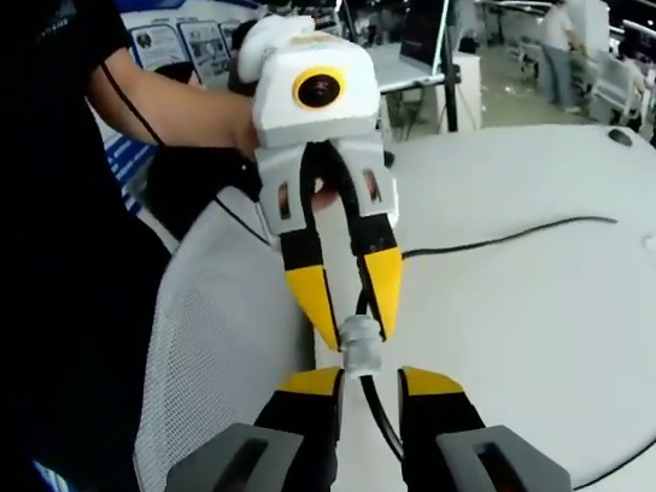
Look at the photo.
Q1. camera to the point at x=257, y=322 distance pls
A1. 0.296 metres

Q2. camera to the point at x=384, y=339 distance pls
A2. 0.127 metres

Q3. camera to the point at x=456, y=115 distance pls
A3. 0.609 metres

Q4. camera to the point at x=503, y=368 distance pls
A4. 0.196 metres

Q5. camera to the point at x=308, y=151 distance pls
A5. 0.162 metres

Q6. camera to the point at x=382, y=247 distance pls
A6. 0.135 metres

